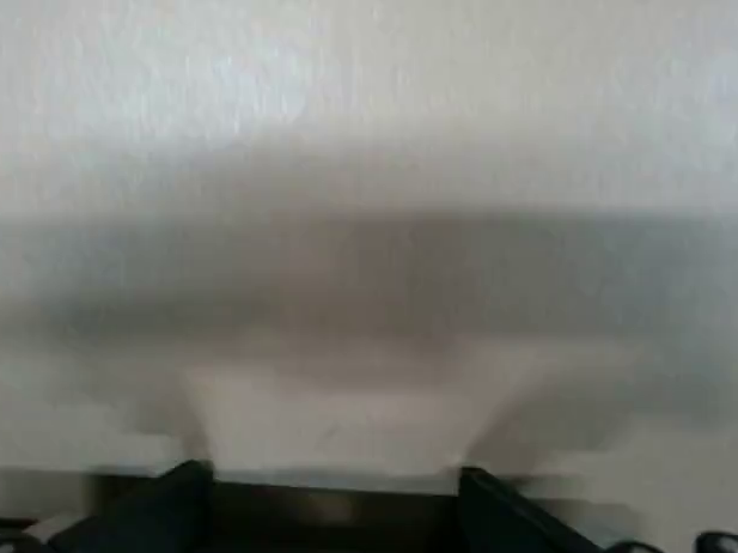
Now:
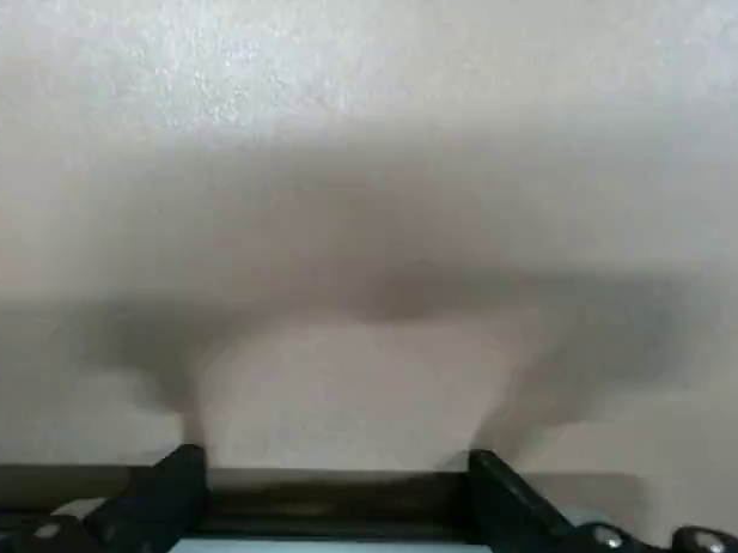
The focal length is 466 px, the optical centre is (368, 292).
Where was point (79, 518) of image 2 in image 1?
on the gripper
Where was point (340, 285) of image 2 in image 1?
out of view
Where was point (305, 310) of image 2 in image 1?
out of view
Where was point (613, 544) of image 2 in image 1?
on the gripper
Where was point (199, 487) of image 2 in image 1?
on the gripper
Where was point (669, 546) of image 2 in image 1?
on the gripper
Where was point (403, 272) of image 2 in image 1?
out of view
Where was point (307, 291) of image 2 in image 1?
out of view
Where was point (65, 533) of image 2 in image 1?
on the gripper
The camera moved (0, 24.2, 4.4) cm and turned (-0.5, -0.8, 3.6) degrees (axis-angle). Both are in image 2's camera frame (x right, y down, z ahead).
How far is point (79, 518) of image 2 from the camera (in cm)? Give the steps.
Same point in image 1: it moves with the camera, so can't triangulate
Depth ≈ 9.4 cm
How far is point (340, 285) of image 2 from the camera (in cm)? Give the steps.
Same point in image 1: out of view, so can't triangulate
Depth ≈ 12.3 cm
